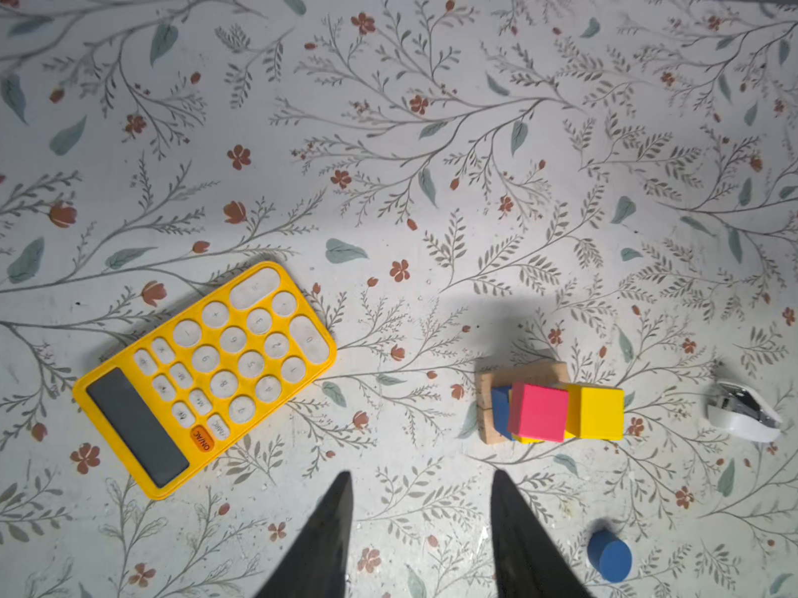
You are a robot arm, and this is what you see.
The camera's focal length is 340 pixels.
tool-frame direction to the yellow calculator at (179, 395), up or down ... Down.
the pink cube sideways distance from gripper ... 7.2 centimetres to the right.
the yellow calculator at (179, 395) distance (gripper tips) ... 19.7 centimetres.
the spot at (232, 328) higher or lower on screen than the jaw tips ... Higher.
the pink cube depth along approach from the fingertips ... 9.1 centimetres.
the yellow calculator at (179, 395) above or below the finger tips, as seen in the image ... Above.
